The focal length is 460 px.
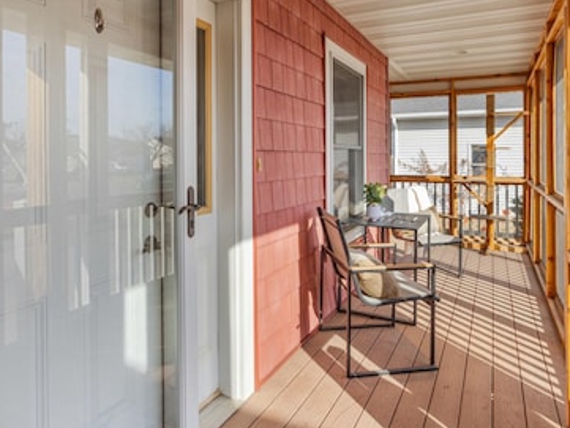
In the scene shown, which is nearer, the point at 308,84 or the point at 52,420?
the point at 52,420

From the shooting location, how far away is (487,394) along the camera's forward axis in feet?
8.11

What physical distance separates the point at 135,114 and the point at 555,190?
131 inches

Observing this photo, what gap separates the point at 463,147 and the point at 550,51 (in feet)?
11.3

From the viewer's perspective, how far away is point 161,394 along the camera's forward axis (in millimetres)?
1933

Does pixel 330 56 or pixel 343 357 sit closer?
pixel 343 357

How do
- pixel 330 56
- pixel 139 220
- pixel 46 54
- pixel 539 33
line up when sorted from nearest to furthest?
pixel 46 54 < pixel 139 220 < pixel 330 56 < pixel 539 33

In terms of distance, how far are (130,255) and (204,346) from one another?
0.83m

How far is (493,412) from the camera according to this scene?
230 centimetres

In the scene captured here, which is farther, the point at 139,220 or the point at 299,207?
the point at 299,207

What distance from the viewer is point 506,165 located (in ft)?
21.6

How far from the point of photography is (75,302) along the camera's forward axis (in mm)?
1546

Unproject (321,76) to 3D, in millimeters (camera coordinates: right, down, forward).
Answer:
(270, -1028, 3327)

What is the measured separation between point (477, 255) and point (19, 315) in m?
5.49

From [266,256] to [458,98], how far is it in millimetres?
5467

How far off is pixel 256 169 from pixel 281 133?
1.37ft

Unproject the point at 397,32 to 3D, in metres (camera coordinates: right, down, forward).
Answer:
(1.04, -1.70, 4.13)

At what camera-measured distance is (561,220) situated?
340 centimetres

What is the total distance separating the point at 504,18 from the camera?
363cm

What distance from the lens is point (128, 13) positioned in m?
1.66

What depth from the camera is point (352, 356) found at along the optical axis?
2.94 meters

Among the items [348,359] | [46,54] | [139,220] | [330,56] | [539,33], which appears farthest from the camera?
[539,33]

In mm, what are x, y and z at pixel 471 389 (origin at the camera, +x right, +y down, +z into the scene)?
(992, 922, 2519)
